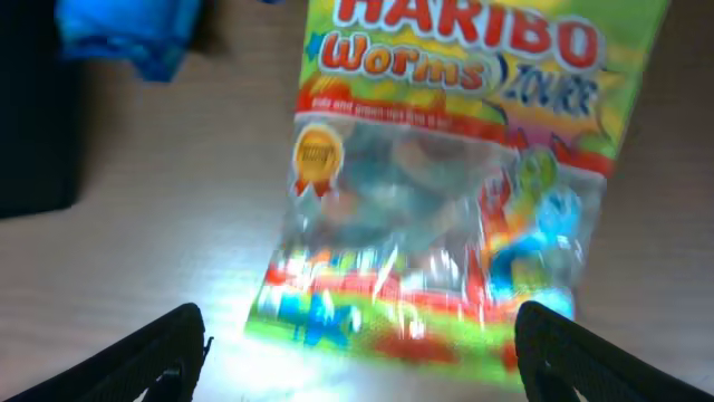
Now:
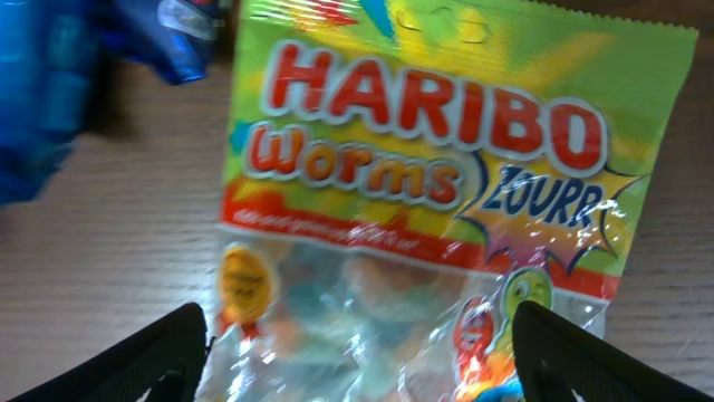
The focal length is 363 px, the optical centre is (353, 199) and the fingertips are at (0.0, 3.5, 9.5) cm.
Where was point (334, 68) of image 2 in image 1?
out of view
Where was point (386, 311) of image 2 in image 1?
[426, 178]
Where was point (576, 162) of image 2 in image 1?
[576, 61]
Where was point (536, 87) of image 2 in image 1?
[546, 8]
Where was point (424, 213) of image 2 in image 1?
[457, 98]
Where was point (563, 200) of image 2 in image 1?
[566, 91]
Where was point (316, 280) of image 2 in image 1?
[372, 153]
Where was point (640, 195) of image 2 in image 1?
[629, 91]
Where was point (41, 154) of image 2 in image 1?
[172, 54]
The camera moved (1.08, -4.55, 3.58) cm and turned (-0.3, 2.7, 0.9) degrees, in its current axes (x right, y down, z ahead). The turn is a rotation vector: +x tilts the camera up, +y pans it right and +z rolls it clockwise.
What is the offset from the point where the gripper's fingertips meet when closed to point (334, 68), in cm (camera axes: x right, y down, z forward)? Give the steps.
Same point in image 1: out of view, so can't triangulate
Depth by eye ≈ 11.2 cm
Right of the camera = (x − centre x) × depth / focal length = (334 − 353) × 11.2 / 363 = -0.6 cm
Down from the camera = (y − centre y) × depth / focal length = (68 − 199) × 11.2 / 363 = -4.0 cm
From the fingertips = (right, down, depth) − fingertips = (-0.6, -4.0, 11.2) − (0.0, 3.5, 9.5) = (-0.6, -7.5, 1.7) cm
Would closing now pinch that exact spot? no
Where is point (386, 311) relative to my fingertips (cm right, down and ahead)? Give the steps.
Same point in image 1: (426, 178)
Lens distortion: small
Corrected for the turn = (426, 178) rotated by (0.3, -2.7, -0.9) degrees = (408, 175)
Parallax in y = 175 − 311 = -136 px
Pixels from centre = 175 − 199 = -24 px
Depth = (focal length × move down − pixels from centre × move ahead) / parallax = (363 × (-4.55) − (-24) × 3.58) / (-136) = (-1651.65 − (-85.92)) / (-136) = -1565.73 / (-136) = 11.5 cm
Right of the camera = (x − centre x) × depth / focal length = (386 − 353) × 11.5 / 363 = 1.0 cm
Down from the camera = (y − centre y) × depth / focal length = (311 − 199) × 11.5 / 363 = 3.5 cm
From the fingertips = (right, down, depth) − fingertips = (1.0, 3.5, 11.5) − (0.0, 3.5, 9.5) = (1.0, 0.0, 2.0) cm
Would closing now pinch that exact spot? no
